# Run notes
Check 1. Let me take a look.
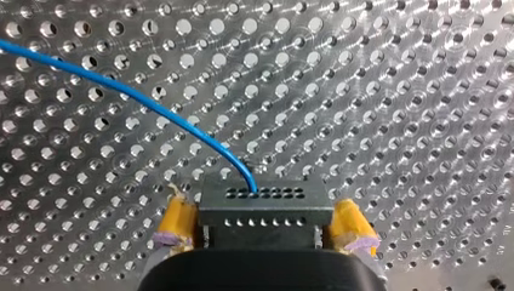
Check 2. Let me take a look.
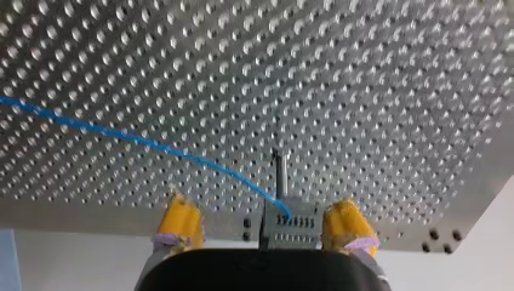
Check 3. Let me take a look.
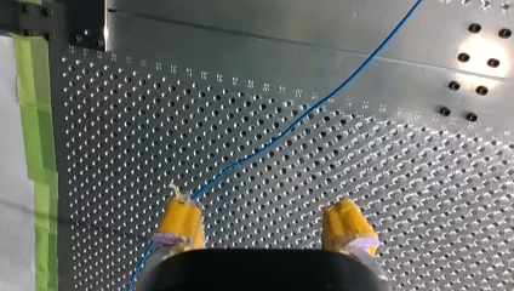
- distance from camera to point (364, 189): 18.5 inches
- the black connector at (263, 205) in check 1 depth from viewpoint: 4.5 inches
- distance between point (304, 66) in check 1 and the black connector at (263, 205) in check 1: 5.6 inches
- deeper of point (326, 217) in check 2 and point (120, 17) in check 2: point (120, 17) in check 2
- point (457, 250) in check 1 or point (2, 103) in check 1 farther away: point (457, 250) in check 1
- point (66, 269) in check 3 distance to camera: 24.3 inches
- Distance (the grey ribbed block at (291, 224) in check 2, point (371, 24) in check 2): 6.6 inches
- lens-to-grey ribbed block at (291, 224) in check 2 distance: 10.5 inches
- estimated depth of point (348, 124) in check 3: 17.4 inches
